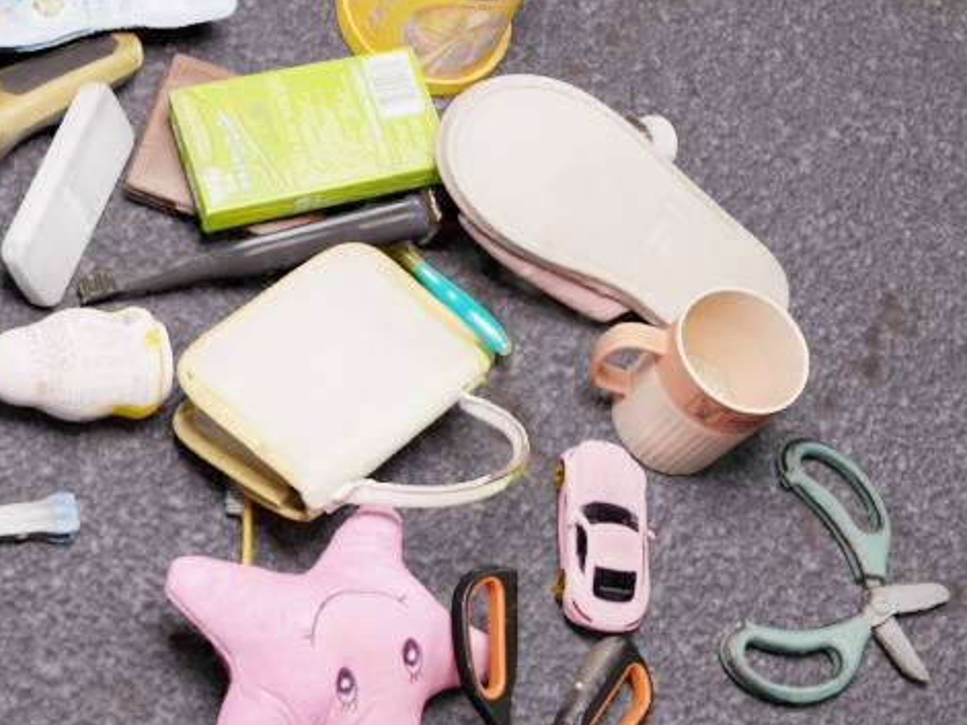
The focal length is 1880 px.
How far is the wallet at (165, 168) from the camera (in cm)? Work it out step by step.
Edges: (131, 152), (322, 216)
Real size parallel to the image plane ≈ 12.3 cm
Apparent size = √((322 - 131)² + (216 - 152)²) = 201 px
Distance from the camera = focal length × real size / apparent size = 1880 × 12.3 / 201 = 115.0 cm
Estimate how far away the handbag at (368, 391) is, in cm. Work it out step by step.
Edges: (174, 429), (524, 429)
Real size parallel to the image plane ≈ 19.9 cm
Apparent size = 524 - 174 = 350 px
Distance from the camera = focal length × real size / apparent size = 1880 × 19.9 / 350 = 106.9 cm
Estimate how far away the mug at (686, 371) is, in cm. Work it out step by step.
Edges: (612, 420), (803, 334)
Real size parallel to the image plane ≈ 12.7 cm
Apparent size = √((803 - 612)² + (420 - 334)²) = 209 px
Distance from the camera = focal length × real size / apparent size = 1880 × 12.7 / 209 = 114.2 cm
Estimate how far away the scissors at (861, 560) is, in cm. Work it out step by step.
Edges: (843, 453), (766, 700)
Real size parallel to the image plane ≈ 16.0 cm
Apparent size = √((843 - 766)² + (700 - 453)²) = 259 px
Distance from the camera = focal length × real size / apparent size = 1880 × 16.0 / 259 = 116.1 cm
